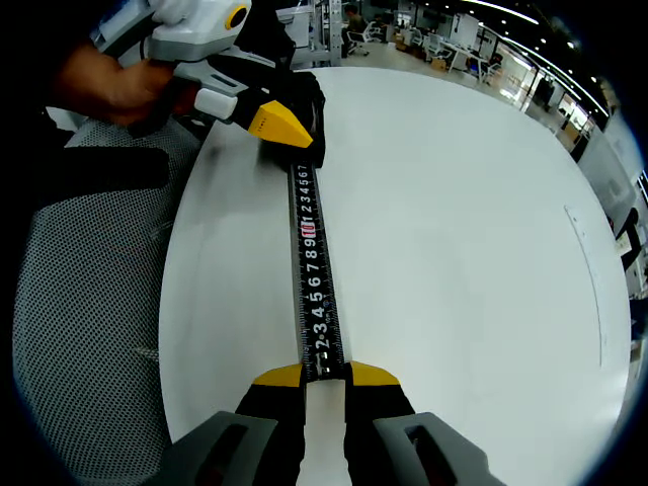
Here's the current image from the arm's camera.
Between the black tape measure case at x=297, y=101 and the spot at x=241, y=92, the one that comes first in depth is the spot at x=241, y=92.
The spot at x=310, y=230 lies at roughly 15 centimetres from the camera.
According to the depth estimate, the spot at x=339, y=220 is 17 centimetres from the camera.
